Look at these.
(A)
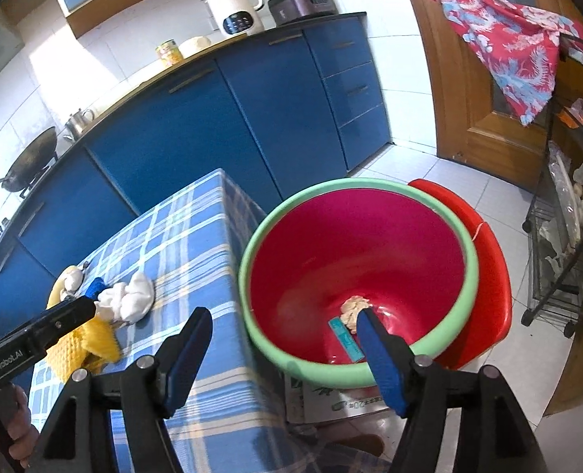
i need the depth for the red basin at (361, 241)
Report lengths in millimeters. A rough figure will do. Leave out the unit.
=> 355
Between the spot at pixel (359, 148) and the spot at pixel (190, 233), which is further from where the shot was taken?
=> spot at pixel (359, 148)
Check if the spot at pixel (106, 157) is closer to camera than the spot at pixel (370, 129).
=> Yes.
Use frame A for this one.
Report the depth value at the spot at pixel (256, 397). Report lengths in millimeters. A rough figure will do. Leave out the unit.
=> 153
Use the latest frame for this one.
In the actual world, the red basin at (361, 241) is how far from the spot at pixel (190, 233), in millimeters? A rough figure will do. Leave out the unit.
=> 243
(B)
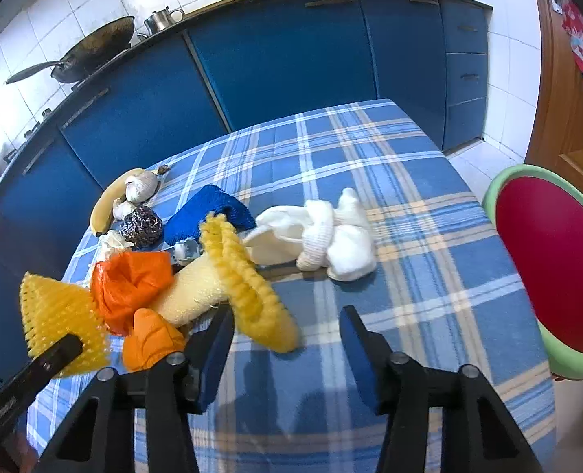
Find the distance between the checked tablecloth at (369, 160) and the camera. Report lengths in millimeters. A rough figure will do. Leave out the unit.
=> 231
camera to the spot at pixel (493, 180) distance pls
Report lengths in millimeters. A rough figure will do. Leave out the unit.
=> 195
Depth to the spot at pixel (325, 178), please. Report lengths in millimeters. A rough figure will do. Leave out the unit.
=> 231
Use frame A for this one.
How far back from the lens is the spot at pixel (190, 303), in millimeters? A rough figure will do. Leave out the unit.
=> 236
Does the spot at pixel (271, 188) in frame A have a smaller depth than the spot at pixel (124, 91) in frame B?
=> No.
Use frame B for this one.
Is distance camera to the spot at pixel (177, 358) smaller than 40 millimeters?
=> No.
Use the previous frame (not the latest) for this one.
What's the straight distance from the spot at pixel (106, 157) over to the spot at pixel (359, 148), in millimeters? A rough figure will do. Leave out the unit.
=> 1078
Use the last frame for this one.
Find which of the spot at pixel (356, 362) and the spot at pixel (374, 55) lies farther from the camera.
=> spot at pixel (374, 55)
